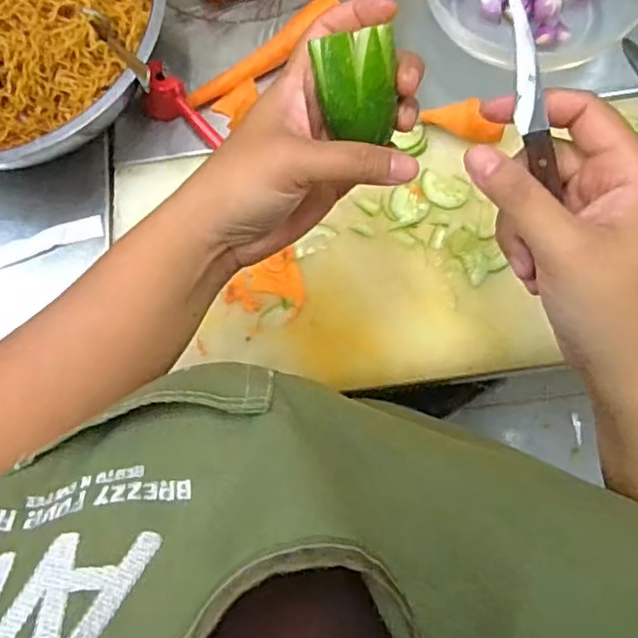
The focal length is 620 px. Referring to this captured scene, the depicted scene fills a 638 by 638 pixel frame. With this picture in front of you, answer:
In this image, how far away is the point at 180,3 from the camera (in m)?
0.519

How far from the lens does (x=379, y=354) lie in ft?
1.487

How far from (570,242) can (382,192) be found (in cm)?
25.1

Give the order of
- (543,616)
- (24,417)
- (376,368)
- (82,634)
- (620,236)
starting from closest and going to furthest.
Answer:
(82,634) < (543,616) < (620,236) < (24,417) < (376,368)

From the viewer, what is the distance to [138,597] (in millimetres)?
183

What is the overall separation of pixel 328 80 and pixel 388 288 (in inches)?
8.76

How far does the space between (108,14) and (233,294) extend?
0.828 ft

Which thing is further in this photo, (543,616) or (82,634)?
(543,616)

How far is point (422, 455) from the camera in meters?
0.259

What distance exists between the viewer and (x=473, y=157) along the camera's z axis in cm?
25.8

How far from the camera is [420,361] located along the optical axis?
1.480 ft

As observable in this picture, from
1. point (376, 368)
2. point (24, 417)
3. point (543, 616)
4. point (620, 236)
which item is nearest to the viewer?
point (543, 616)

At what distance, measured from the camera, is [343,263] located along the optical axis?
1.527 feet

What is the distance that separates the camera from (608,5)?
0.495 metres

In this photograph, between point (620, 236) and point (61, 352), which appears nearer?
point (620, 236)

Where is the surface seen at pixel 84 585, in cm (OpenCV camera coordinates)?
(-6.6, 7.3, 18.2)

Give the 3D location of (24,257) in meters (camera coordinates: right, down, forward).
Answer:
(-0.228, -0.048, 0.469)

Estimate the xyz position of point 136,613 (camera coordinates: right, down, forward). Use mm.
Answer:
(-50, 78, 179)

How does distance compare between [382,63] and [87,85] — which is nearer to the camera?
[382,63]

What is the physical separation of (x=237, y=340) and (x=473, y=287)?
17.4 cm

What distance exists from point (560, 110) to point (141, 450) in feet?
0.692

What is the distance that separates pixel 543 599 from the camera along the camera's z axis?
21.2cm

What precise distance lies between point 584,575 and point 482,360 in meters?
0.231
